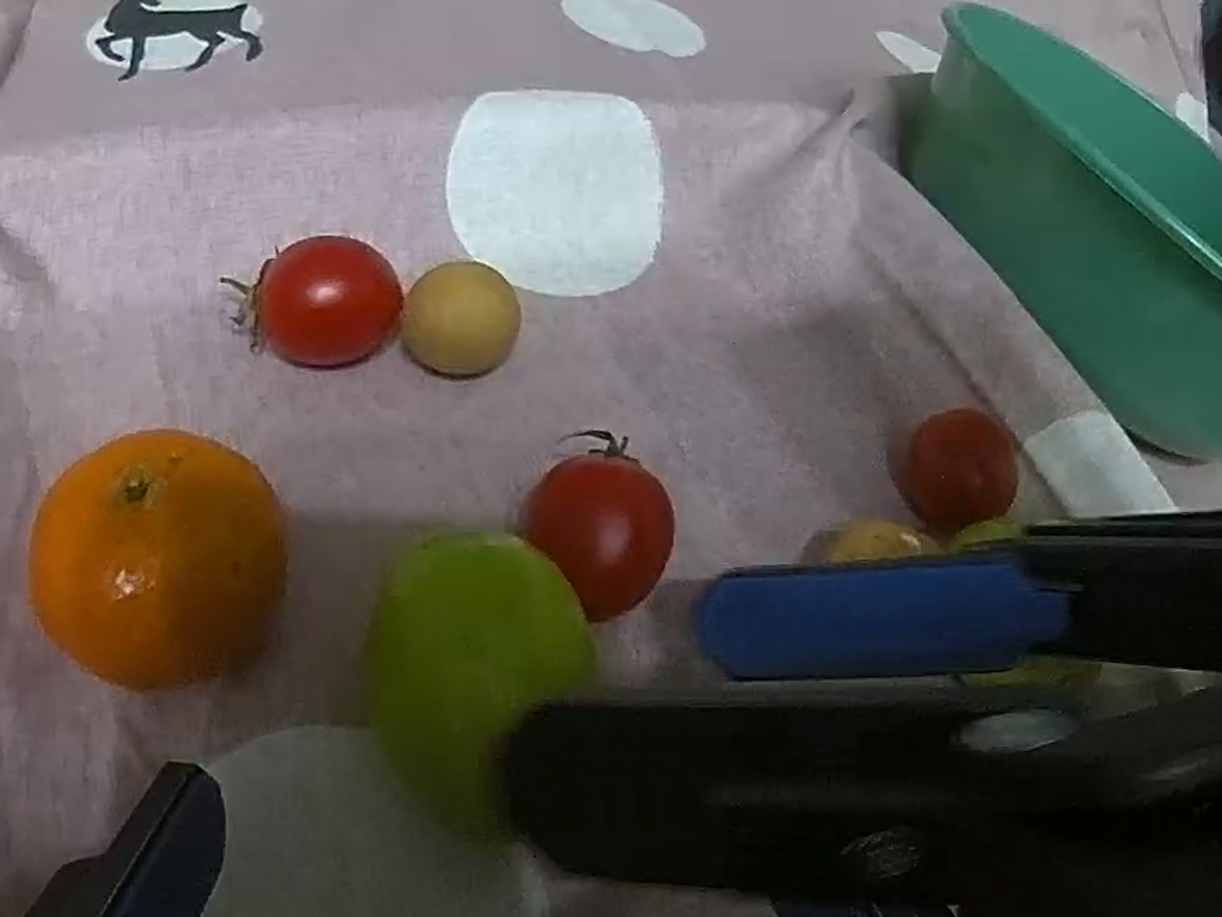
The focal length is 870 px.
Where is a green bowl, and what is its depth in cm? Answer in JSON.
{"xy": [1141, 253], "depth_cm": 17.9}
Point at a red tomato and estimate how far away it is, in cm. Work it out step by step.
Position in the image: (594, 514)
Endpoints: (557, 466), (653, 587)
Size in pixels = sqrt((653 - 557)^2 + (587 - 466)^2) = 154 px
Real size: about 2.8 cm
Distance from the camera = focal length * real size / size in pixels = 870 * 2.8 / 154 = 15.8 cm
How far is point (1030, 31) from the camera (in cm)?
26.9
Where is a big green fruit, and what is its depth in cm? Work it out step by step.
Position in the image: (477, 627)
Endpoints: (407, 779), (532, 547)
Size in pixels = sqrt((532 - 407)^2 + (779 - 547)^2) = 264 px
Real size: about 4.0 cm
Distance from the camera = focal length * real size / size in pixels = 870 * 4.0 / 264 = 13.2 cm
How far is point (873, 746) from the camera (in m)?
0.06
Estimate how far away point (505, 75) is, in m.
0.28
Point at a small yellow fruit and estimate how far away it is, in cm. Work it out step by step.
Position in the image: (461, 317)
Endpoints: (442, 375), (479, 264)
Size in pixels = sqrt((479 - 442)^2 + (375 - 264)^2) = 117 px
Real size: about 2.6 cm
Distance from the camera = focal length * real size / size in pixels = 870 * 2.6 / 117 = 19.3 cm
